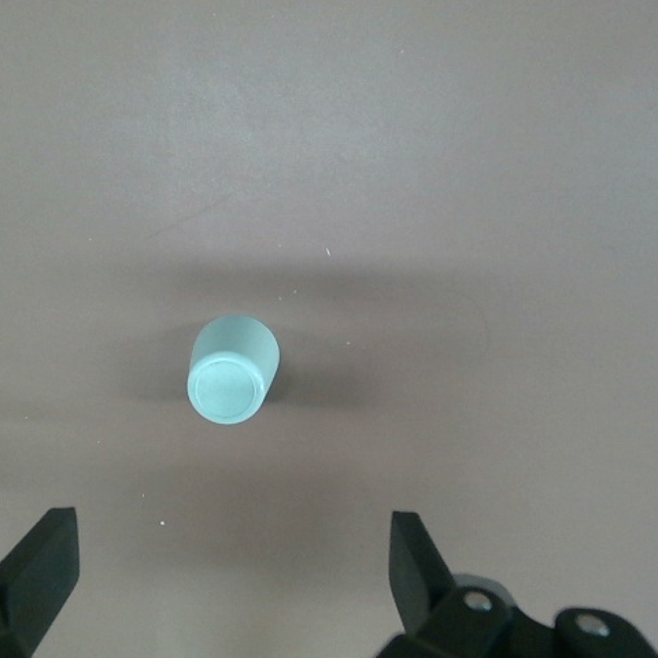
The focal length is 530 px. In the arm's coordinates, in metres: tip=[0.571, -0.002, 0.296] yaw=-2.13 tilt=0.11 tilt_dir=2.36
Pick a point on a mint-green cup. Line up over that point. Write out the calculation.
Mint-green cup: pixel (236, 352)
Where the gripper would land: (266, 325)
Error right in the picture ≈ -0.019 m
Error up in the picture ≈ -0.005 m
Picture right, in the arm's axes = (cos(yaw), sin(yaw)) = (cos(-2.13), sin(-2.13)) = (-0.531, -0.848)
Picture up, in the arm's axes = (-sin(yaw), cos(yaw)) = (0.848, -0.531)
Move = error right × picture right + error up × picture up = -0.019 × (-0.531, -0.848) + (-0.005) × (0.848, -0.531) = (0.006, 0.019) m
New position = tip + move = (0.571, -0.002) + (0.006, 0.019) = (0.577, 0.017) m
Length of the move = √(0.006² + 0.019²) = 0.01992 m
Lined up already (within 0.02 m)? 0.01992 < 0.02, so yes
